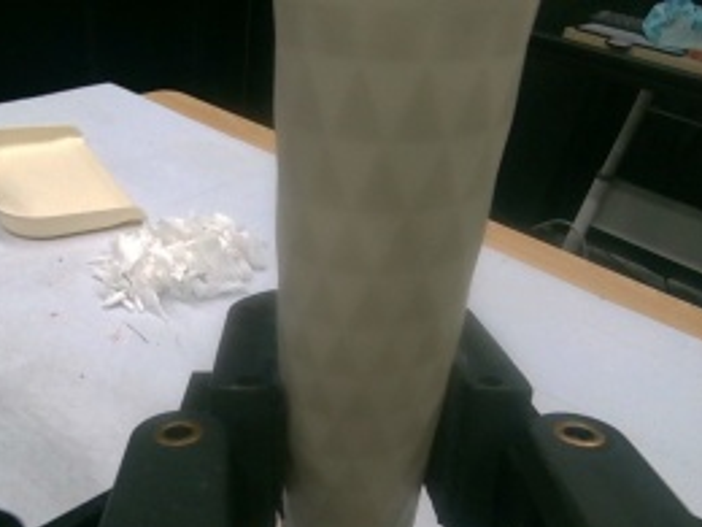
**Question:** When you look at this picture and think about how far things are from the camera, which would you say is nearer, the scraps seen at column 176, row 258 or the dustpan seen at column 49, row 174?
**Answer:** the scraps

**Question:** how long is the scraps seen at column 176, row 258
**Answer:** roughly 124 mm

**Question:** Q: distance between the dustpan seen at column 49, row 174 and the scraps seen at column 176, row 258?
**Answer:** roughly 169 mm

